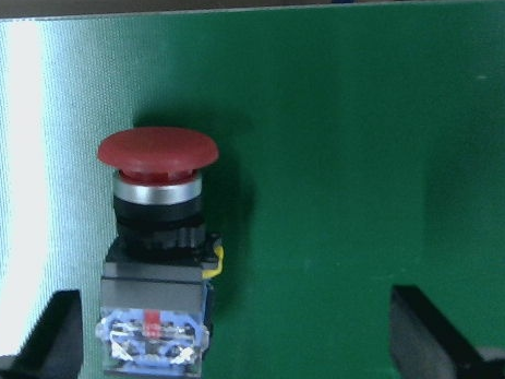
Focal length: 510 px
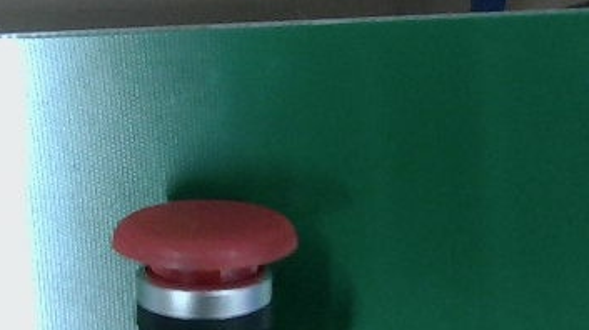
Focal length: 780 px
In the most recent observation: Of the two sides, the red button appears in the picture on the left.
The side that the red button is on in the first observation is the left.
